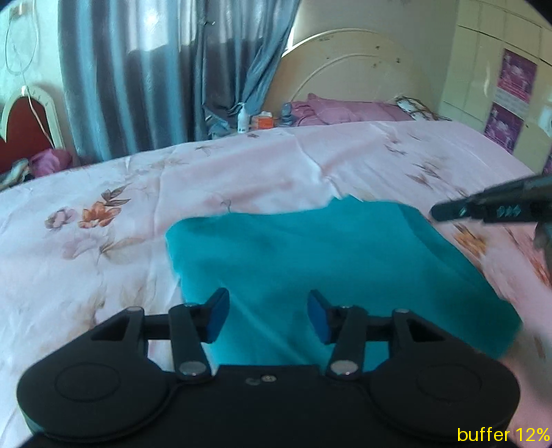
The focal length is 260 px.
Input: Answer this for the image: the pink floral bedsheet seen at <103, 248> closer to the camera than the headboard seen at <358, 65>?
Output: Yes
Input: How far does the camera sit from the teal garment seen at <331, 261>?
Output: Approx. 20.9cm
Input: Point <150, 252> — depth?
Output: Approx. 21.6cm
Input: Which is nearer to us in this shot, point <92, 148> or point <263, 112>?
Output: Point <92, 148>
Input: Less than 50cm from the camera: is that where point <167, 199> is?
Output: Yes
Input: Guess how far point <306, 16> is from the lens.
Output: Approx. 109.6cm
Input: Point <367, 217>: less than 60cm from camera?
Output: Yes
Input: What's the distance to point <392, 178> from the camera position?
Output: Approx. 37.0cm
